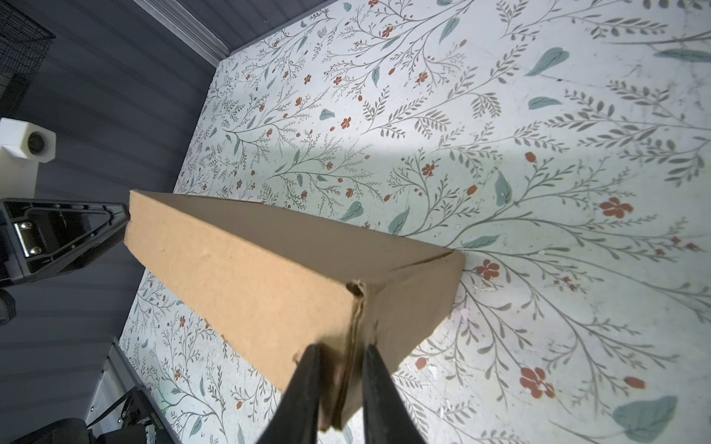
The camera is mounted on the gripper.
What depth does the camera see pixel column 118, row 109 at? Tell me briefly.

Close to 56 centimetres.

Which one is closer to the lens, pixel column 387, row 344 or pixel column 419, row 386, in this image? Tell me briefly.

Looks like pixel column 387, row 344.

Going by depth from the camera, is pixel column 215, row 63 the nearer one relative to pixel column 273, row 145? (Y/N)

N

